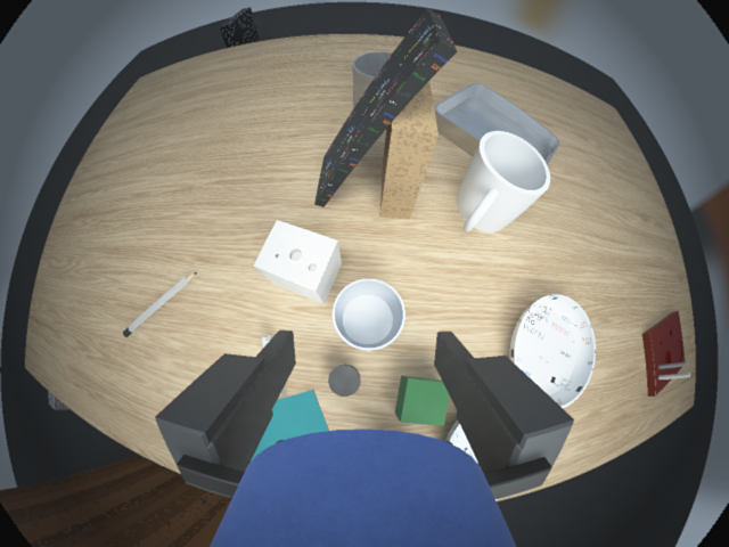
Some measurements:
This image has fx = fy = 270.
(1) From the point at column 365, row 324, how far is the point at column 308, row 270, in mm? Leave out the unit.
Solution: 81
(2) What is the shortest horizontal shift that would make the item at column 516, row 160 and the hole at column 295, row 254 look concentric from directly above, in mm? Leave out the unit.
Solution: 232
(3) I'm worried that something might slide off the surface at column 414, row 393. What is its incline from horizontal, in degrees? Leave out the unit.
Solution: 0
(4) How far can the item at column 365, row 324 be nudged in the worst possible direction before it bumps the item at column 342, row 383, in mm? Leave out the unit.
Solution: 19
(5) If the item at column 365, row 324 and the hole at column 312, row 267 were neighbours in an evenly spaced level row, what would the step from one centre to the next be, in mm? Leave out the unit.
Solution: 60
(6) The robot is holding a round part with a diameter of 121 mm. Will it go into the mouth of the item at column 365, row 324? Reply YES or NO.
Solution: NO
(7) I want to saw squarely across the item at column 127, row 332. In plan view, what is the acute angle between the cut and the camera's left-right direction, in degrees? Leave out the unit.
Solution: 51
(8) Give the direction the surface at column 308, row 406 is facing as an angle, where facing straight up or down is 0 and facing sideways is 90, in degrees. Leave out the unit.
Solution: 0
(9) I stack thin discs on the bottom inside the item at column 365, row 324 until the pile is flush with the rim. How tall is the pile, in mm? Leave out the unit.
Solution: 37
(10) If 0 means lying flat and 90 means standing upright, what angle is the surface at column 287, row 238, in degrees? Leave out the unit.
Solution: 0
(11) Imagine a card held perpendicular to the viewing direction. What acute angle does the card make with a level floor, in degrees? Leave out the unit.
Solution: 17
